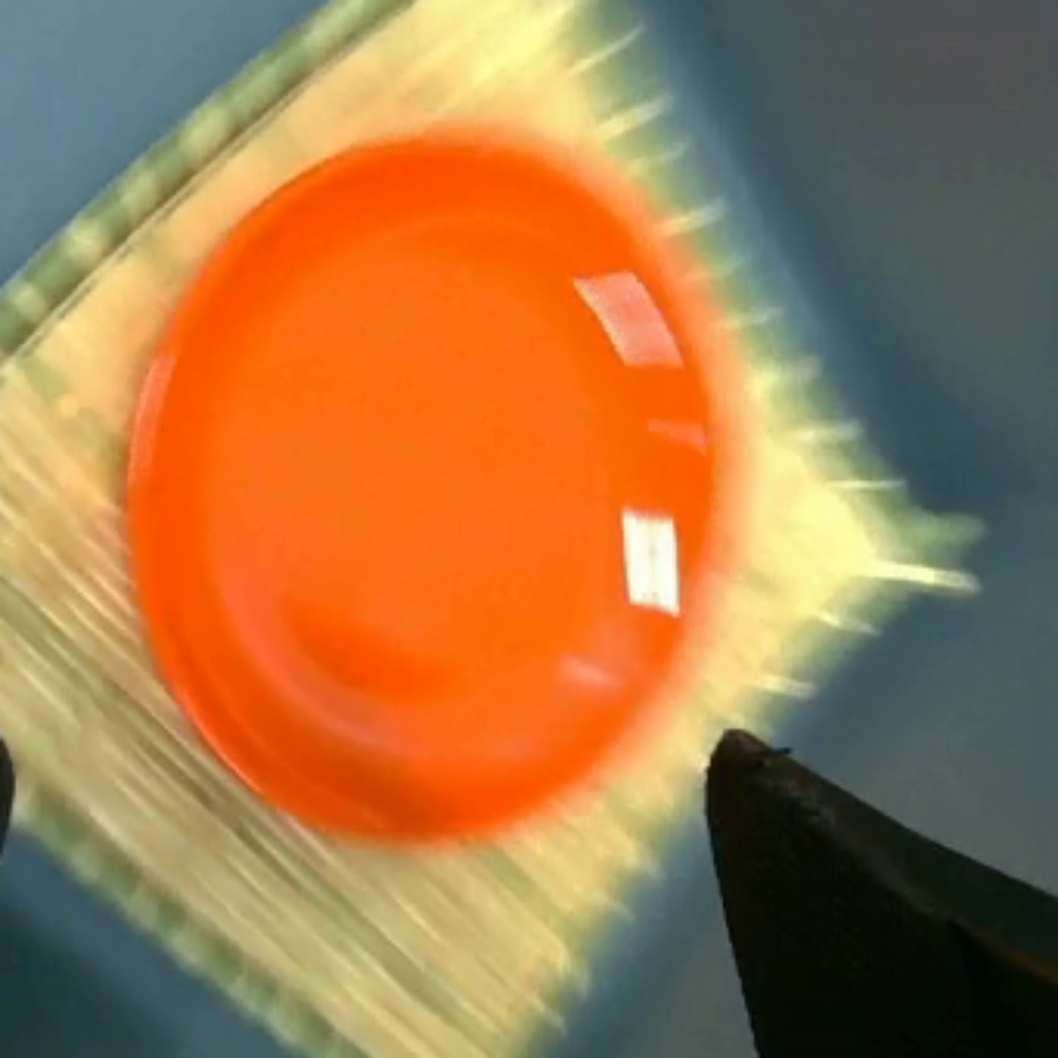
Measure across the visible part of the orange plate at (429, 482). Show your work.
Real span ≈ 15.4 cm
Opposite edges: (382, 142), (482, 839)
Span in pixels = √((482 − 382)² + (839 − 142)²) = 704 px
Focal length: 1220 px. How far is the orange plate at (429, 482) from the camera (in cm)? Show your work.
Depth = focal length × real span ÷ span in pixels = 1220 × 15.4 ÷ 704 = 26.7 cm
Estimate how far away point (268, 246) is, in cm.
23.9
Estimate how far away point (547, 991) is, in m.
0.308
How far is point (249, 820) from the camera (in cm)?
26.3
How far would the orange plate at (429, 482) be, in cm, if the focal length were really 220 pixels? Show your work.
Depth = focal length × real span ÷ span in pixels = 220 × 15.4 ÷ 704 = 4.8 cm
